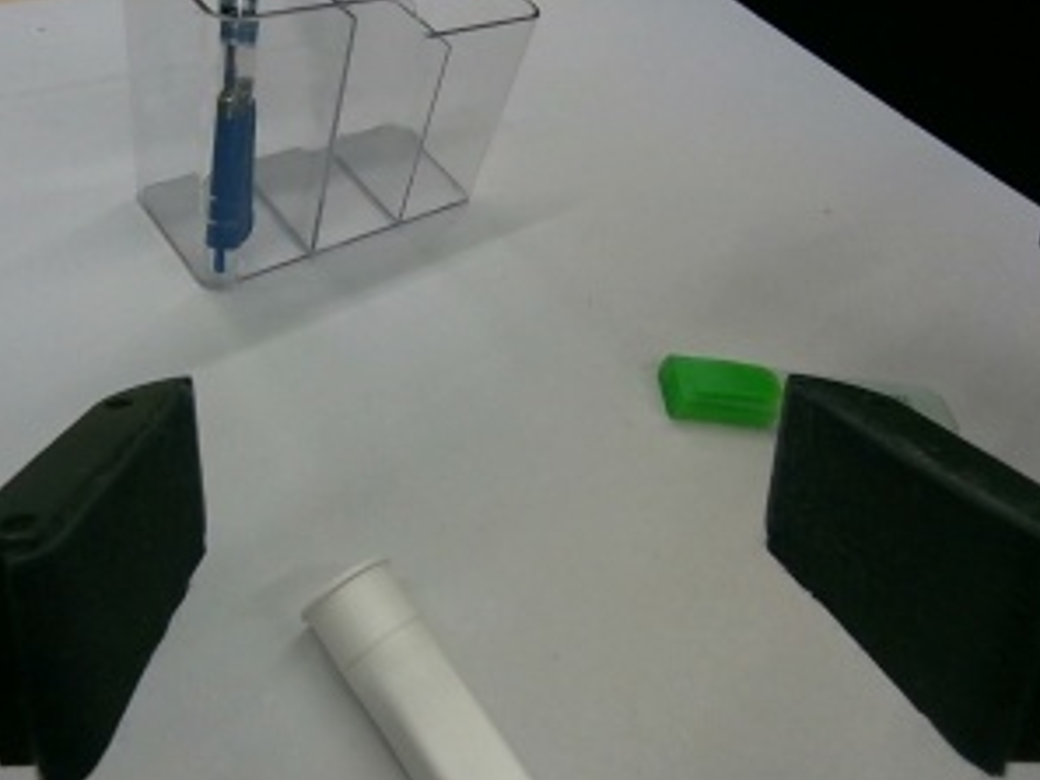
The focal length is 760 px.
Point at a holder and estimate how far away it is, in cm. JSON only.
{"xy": [386, 50], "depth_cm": 22.7}
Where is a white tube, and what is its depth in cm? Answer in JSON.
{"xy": [383, 648], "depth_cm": 17.9}
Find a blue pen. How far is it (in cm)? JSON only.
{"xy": [232, 148], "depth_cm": 22.0}
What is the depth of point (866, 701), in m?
0.226
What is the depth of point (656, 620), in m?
0.225
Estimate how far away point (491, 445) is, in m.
0.250
